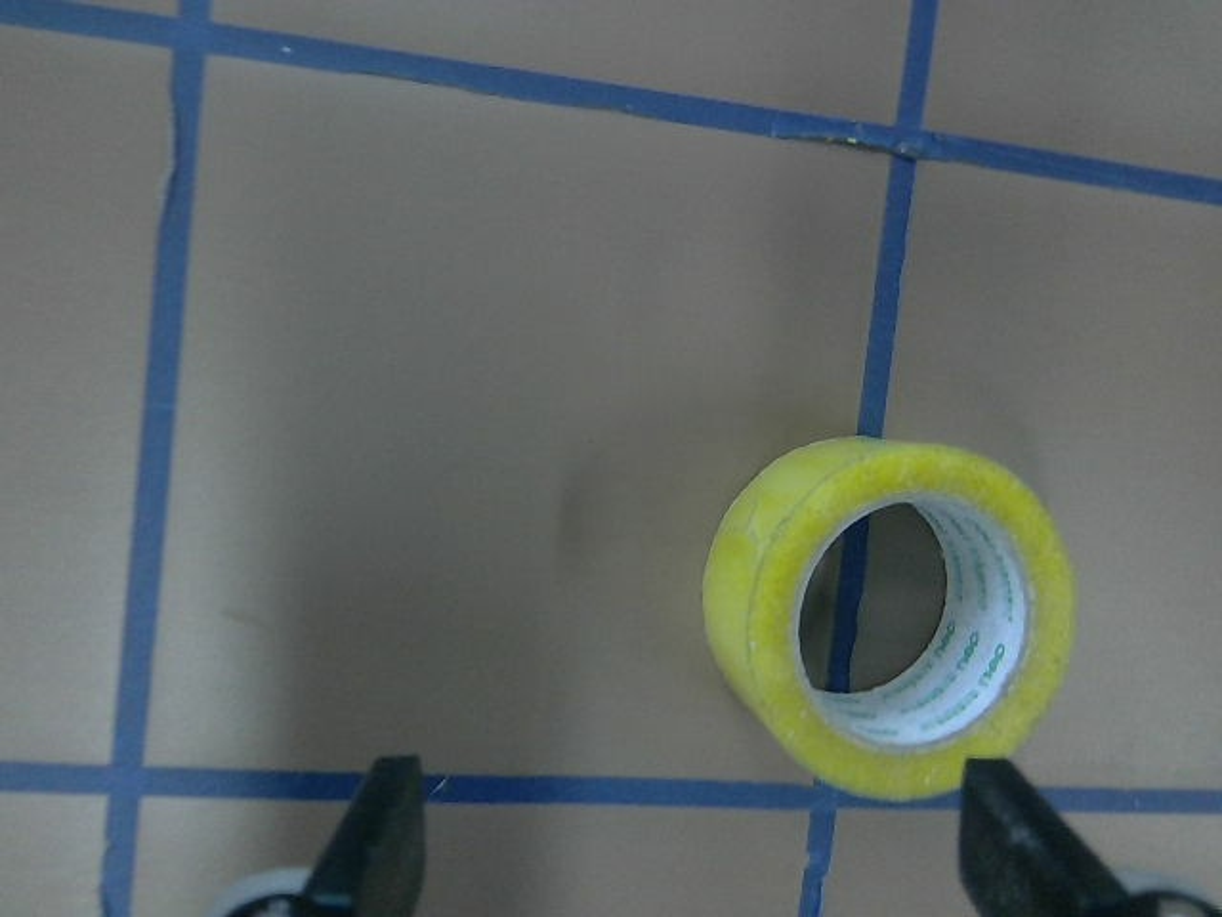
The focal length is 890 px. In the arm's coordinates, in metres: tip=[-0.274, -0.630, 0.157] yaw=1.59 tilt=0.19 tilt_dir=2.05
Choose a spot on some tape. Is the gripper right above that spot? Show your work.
Tape: at (898, 740)
Where the gripper would land: (582, 614)
Offset right in the picture: about 0.095 m
Offset up in the picture: about -0.037 m
Picture right, in the arm's axes = (cos(yaw), sin(yaw)) = (cos(1.59), sin(1.59)) = (-0.019, 1.000)
Picture up, in the arm's axes = (-sin(yaw), cos(yaw)) = (-1.000, -0.019)
Move = offset right * picture right + offset up * picture up = 0.095 * (-0.019, 1.000) + (-0.037) * (-1.000, -0.019) = (0.035, 0.096) m
Target = tip + move = (-0.274, -0.630) + (0.035, 0.096) = (-0.239, -0.534) m
Length of the move = sqrt(0.035^2 + 0.096^2) = 0.102 m
Lined up (within 0.02 m)? 0.102 >= 0.02, so no
